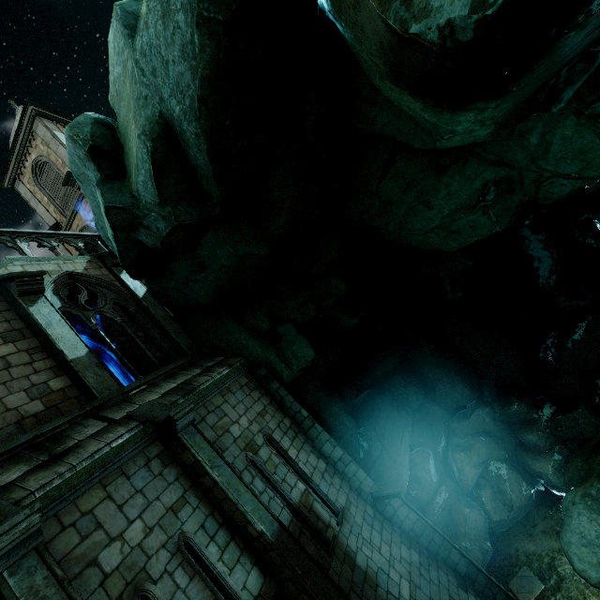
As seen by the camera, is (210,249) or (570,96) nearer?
(570,96)

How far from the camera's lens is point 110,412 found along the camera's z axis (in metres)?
6.89

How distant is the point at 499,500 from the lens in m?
14.6

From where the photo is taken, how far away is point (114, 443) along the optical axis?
593 centimetres

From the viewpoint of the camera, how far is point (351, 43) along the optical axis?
4535 mm

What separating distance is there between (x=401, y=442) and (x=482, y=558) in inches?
225

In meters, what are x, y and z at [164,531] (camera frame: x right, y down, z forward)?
(-2.53, 4.31, 5.60)

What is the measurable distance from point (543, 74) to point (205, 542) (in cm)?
913

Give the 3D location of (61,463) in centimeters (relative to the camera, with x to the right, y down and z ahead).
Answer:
(-421, 289, 530)

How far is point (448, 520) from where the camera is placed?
14.8 m

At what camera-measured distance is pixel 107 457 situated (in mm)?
5691

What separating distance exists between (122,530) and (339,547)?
5340 millimetres

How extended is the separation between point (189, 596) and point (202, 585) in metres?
0.27

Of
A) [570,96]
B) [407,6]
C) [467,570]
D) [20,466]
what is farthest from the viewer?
[467,570]

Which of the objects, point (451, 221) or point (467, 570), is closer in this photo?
point (451, 221)

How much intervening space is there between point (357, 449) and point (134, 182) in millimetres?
11406

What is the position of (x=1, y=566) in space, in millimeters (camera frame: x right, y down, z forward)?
(-3703, 3308, 3721)

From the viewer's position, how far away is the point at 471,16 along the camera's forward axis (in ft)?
8.66

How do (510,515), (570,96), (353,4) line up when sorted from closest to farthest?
(353,4) → (570,96) → (510,515)

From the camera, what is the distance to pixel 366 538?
841 centimetres

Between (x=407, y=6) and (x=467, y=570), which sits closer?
(x=407, y=6)

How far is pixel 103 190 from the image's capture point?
22.6ft

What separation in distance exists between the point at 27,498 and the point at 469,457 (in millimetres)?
17223
